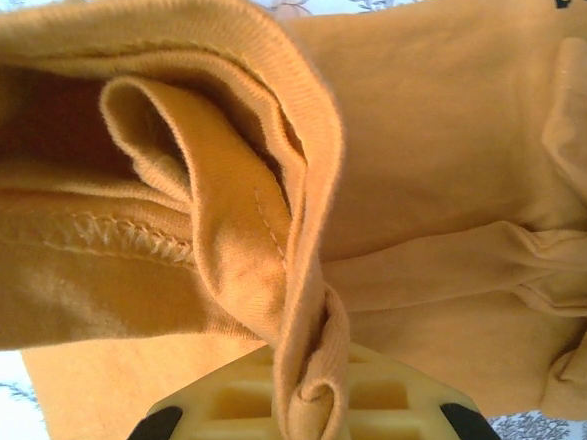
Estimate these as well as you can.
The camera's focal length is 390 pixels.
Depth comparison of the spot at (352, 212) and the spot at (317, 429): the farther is the spot at (352, 212).
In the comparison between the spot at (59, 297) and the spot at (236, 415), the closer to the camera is the spot at (236, 415).
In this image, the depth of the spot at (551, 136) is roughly fifteen centimetres.
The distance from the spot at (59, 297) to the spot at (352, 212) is eleven centimetres.
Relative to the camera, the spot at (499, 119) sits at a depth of sixteen centimetres.
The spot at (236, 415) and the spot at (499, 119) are fifteen centimetres apart.
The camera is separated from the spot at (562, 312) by seventeen centimetres.
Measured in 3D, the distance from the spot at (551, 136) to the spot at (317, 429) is fifteen centimetres.
